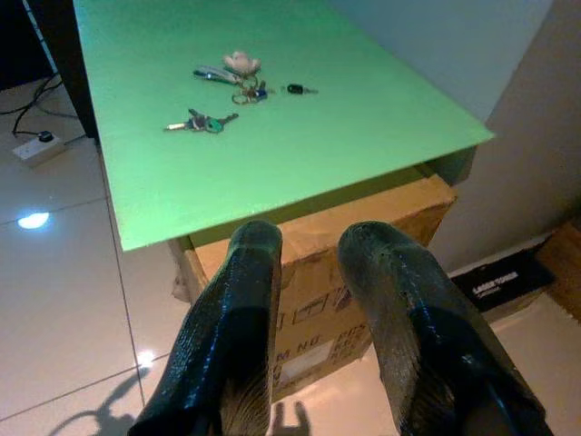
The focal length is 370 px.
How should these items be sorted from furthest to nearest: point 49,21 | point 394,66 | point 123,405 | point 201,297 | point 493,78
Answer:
1. point 49,21
2. point 123,405
3. point 394,66
4. point 493,78
5. point 201,297

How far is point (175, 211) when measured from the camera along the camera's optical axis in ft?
1.073

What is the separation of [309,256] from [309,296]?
6.9 cm

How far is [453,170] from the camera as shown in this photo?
504 mm

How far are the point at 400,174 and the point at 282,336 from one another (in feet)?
0.781

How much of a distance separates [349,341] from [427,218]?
0.972 feet

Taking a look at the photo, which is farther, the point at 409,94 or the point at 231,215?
the point at 409,94

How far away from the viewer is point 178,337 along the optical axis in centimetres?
6.5

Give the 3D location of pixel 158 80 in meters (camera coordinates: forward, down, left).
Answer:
(0.470, -0.174, 0.169)

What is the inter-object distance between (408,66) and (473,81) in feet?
0.399

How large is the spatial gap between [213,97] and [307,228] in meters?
0.212

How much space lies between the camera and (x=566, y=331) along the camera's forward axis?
0.830m

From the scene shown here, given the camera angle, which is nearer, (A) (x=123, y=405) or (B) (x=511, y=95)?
(B) (x=511, y=95)

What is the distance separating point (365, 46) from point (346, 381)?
2.030 ft

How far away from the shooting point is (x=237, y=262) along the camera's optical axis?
0.077 meters

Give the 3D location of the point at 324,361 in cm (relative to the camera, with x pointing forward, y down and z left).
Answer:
(63.8, 25.1, -5.9)

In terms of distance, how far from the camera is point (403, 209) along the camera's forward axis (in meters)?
0.401

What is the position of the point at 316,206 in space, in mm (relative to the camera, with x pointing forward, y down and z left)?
(387, -10, -27)

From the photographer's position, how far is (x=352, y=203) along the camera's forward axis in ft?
1.305

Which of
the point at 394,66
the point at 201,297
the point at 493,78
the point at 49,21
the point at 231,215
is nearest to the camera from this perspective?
the point at 201,297

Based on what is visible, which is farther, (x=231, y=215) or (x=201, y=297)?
(x=231, y=215)

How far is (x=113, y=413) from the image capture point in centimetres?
68.4

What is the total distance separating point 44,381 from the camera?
2.344 feet
